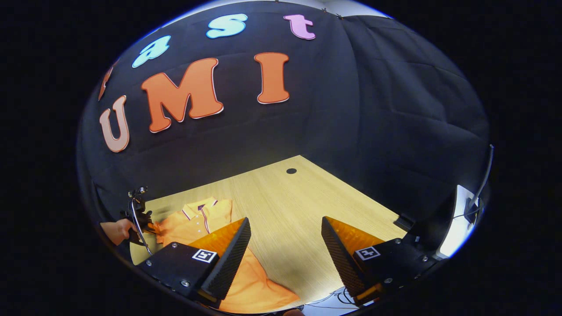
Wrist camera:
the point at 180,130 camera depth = 0.48 m.
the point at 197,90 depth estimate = 0.42 m.
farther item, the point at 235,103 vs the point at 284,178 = The point at 284,178.
